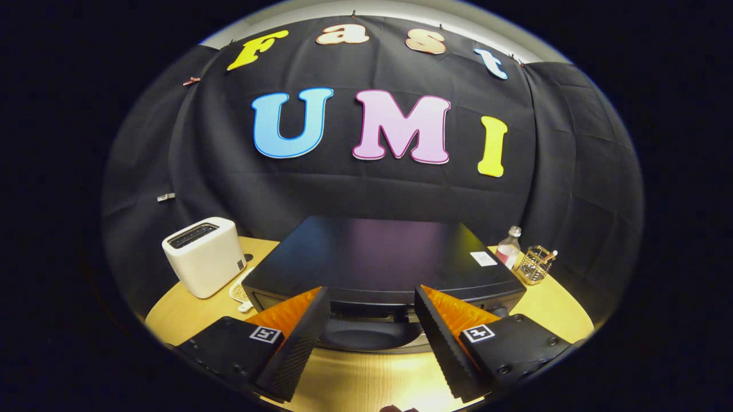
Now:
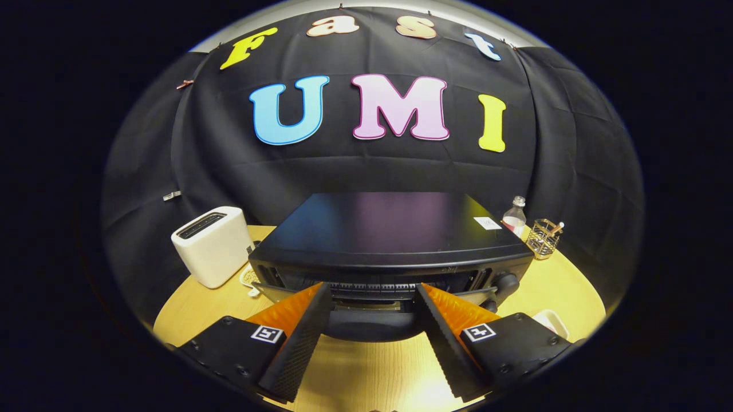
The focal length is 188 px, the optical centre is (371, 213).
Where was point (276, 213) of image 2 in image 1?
[269, 228]
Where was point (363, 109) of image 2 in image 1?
[365, 127]
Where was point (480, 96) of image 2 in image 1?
[483, 118]
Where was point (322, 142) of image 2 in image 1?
[321, 158]
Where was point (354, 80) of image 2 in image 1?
[358, 95]
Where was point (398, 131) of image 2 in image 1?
[398, 153]
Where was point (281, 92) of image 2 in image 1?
[284, 102]
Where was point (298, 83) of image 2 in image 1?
[301, 94]
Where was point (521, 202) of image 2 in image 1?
[517, 232]
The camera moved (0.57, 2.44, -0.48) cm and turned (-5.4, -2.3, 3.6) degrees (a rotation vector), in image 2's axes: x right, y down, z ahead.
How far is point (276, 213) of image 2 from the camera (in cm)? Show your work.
Match in image 1: (269, 228)
Lens distortion: too large to triangulate
Depth ≈ 69.7 cm
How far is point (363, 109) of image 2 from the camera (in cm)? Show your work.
Match in image 1: (365, 127)
Lens distortion: too large to triangulate
Depth ≈ 56.3 cm
